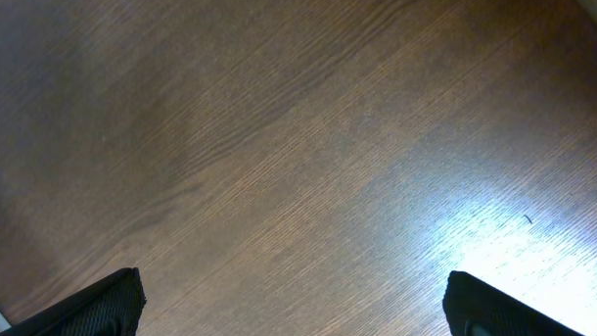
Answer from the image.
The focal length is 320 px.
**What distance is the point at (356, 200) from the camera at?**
The point at (356, 200) sits about 11.9 inches away.

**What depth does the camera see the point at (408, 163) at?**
The camera is 11.8 inches from the point at (408, 163).

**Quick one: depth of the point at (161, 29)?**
12.0 inches.

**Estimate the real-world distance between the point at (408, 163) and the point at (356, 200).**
roughly 2.3 inches

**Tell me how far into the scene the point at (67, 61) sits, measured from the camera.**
I'd say 12.1 inches.

